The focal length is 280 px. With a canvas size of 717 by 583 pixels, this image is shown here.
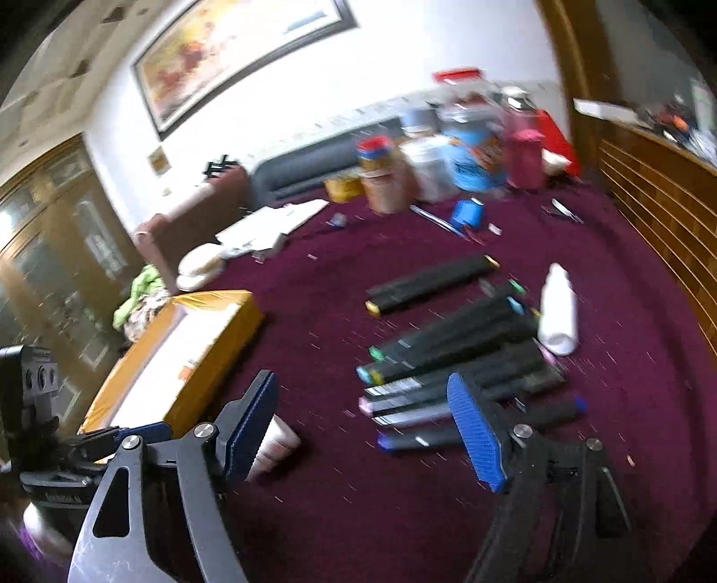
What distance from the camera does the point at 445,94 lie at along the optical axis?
0.339 metres

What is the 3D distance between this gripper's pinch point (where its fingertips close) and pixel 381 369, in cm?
8.1

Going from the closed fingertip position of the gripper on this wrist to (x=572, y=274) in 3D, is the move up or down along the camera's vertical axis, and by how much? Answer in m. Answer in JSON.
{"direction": "up", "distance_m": 0.067}

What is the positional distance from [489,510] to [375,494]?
7.4 centimetres

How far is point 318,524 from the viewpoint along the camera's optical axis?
0.458ft

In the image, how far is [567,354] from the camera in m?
0.171

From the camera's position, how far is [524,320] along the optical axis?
189 mm

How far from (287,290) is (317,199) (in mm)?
386

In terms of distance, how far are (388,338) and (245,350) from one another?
0.172 meters

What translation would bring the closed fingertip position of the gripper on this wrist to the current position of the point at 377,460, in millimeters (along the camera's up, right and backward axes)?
(-71, 11, -38)

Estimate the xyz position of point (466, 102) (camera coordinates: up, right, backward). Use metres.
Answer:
(0.316, 0.167, -0.325)

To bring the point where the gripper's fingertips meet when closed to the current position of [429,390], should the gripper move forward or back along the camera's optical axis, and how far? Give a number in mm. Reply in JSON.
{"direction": "forward", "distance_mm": 54}

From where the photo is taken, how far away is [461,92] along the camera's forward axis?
32.1 centimetres

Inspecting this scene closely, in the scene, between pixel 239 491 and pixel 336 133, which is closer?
pixel 239 491

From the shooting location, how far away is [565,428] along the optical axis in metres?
0.133

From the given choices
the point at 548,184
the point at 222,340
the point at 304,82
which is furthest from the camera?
the point at 304,82

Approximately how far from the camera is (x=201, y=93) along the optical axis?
1.380 meters

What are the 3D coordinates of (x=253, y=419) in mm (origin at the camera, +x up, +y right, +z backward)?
(-39, -36, -82)

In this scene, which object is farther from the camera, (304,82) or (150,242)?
(304,82)

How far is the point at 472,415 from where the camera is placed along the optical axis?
0.084 meters

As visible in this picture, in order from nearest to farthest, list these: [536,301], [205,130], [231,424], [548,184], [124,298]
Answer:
[231,424], [536,301], [548,184], [205,130], [124,298]

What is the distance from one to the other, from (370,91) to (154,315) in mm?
2072

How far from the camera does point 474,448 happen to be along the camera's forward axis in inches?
3.04

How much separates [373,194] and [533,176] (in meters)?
0.293

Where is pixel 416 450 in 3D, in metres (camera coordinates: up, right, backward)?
(-0.099, 0.038, -0.165)

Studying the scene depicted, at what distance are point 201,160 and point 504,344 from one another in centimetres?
248.3

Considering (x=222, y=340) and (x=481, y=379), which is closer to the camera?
(x=481, y=379)
